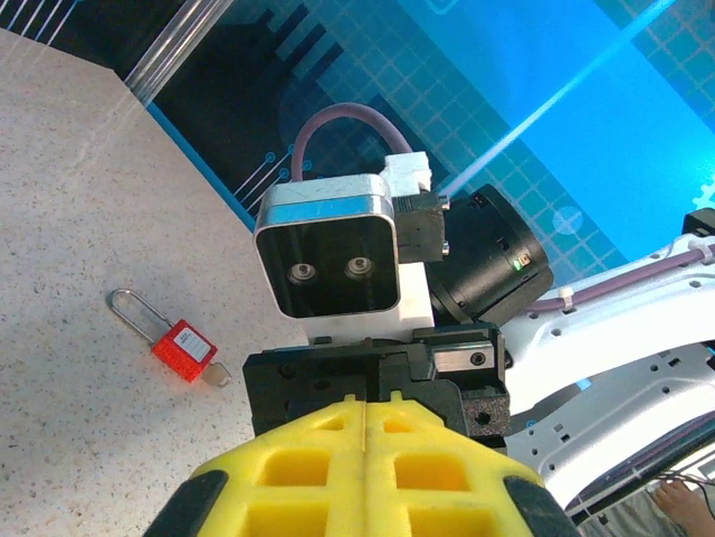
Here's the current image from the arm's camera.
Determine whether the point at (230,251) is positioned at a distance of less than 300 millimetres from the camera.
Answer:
No.
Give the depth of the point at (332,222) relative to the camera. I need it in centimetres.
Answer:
12.4 centimetres.
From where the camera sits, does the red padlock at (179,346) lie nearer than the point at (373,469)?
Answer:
No.
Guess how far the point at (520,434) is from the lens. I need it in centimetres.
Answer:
40.4 centimetres.
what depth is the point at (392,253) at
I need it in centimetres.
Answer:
13.3 centimetres.
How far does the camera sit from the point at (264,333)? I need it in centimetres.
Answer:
53.0 centimetres.
